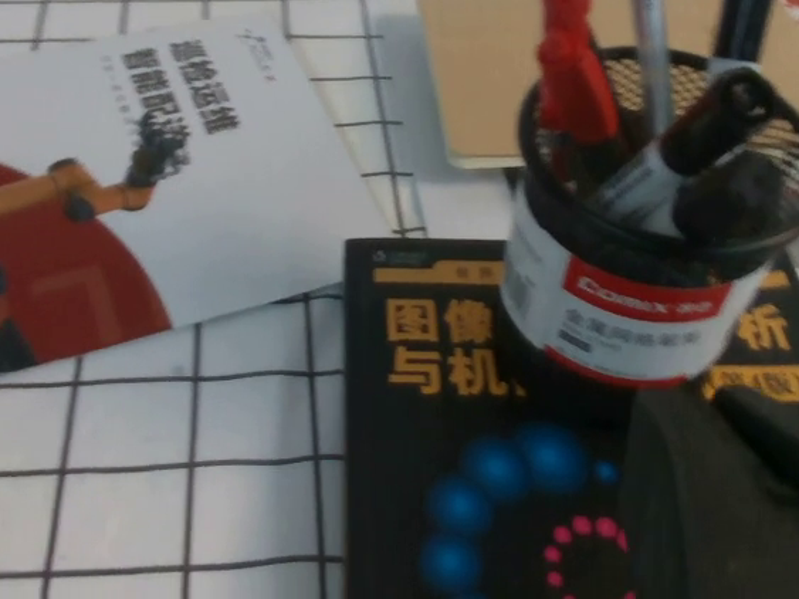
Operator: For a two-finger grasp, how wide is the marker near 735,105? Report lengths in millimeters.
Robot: Something like 14 millimeters.
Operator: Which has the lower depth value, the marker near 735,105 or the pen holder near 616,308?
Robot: Closer: the marker
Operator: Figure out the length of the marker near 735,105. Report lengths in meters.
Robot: Somewhere around 0.057 meters.
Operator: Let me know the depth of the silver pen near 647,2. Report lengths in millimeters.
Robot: The silver pen near 647,2 sits about 272 millimeters away.
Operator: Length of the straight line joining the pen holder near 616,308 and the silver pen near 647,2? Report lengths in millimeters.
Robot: The distance is about 97 millimeters.
